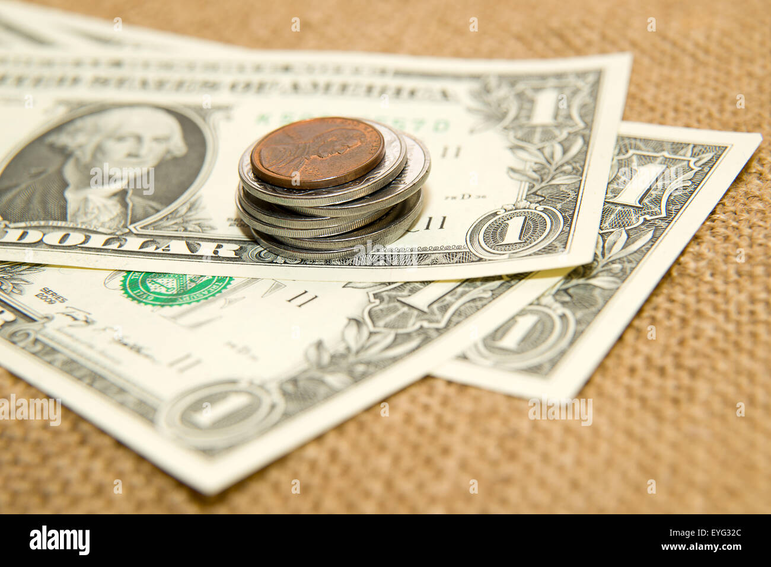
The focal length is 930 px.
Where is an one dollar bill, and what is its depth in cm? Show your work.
Pixel: (617, 268)
Endpoints: (503, 390), (721, 131)
Size in the image = sqrt((721 - 503)**2 + (390 - 131)**2) = 339 px
Physical size ~ 4.8 cm
Distance = focal length * physical size / size in the image = 930 * 4.8 / 339 = 13.2 cm
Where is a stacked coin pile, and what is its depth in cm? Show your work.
Pixel: (331, 186)
Endpoints: (236, 200), (427, 172)
Size in the image = sqrt((427 - 236)**2 + (200 - 172)**2) = 193 px
Physical size ~ 2.9 cm
Distance = focal length * physical size / size in the image = 930 * 2.9 / 193 = 14.0 cm
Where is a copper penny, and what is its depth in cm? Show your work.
Pixel: (316, 153)
Endpoints: (252, 163), (385, 144)
Size in the image = sqrt((385 - 252)**2 + (163 - 144)**2) = 134 px
Physical size ~ 2.0 cm
Distance = focal length * physical size / size in the image = 930 * 2.0 / 134 = 13.9 cm
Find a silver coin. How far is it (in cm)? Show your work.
Pixel: (334, 191)
Endpoints: (251, 192), (405, 162)
Size in the image = sqrt((405 - 251)**2 + (192 - 162)**2) = 157 px
Physical size ~ 2.3 cm
Distance = focal length * physical size / size in the image = 930 * 2.3 / 157 = 13.6 cm
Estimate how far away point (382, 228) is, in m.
0.14
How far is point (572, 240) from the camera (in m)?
0.14
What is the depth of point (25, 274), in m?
0.14
